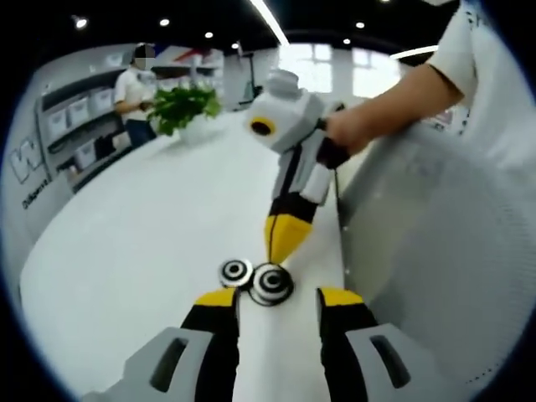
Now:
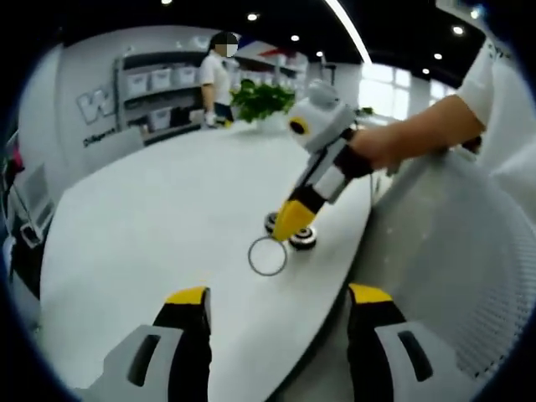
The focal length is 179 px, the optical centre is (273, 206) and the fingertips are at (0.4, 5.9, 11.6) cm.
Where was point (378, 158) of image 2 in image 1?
[354, 144]
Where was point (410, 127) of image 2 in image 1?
[383, 104]
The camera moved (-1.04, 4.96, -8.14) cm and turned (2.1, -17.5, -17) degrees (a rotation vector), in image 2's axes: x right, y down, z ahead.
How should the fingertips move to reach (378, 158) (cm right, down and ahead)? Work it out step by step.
Same point in image 1: (354, 144)
Lens distortion: too large to triangulate
Estimated depth ≈ 19.8 cm
Right of the camera ≈ 13.7 cm
Down from the camera ≈ -6.2 cm
From the fingertips = (right, down, depth) − fingertips = (13.7, -6.2, 19.8) − (0.4, 5.9, 11.6) = (13.3, -12.1, 8.2) cm
Would closing now pinch that exact spot? no
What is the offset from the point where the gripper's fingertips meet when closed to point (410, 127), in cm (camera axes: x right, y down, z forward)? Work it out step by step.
Same point in image 1: (383, 104)
Lens distortion: large, but it has little effect on this depth
Corrected for the turn = (383, 104) rotated by (-2.1, 17.5, 17) degrees = (512, 138)
Disparity in x = 512 − 410 = 102 px
Pixels from centre = 512 − 273 = 239 px
Depth = (focal length × move right − pixels from centre × move ahead) / disparity = (179 × (-1.04) − 239 × (-8.14)) / 102 = (-186.16 − (-1945.46)) / 102 = 1759.3 / 102 = 17.2 cm
Right of the camera ≈ 18.8 cm
Down from the camera ≈ -10.7 cm
From the fingertips = (right, down, depth) − fingertips = (18.8, -10.7, 17.2) − (0.4, 5.9, 11.6) = (18.4, -16.6, 5.6) cm
Would closing now pinch that exact spot? no
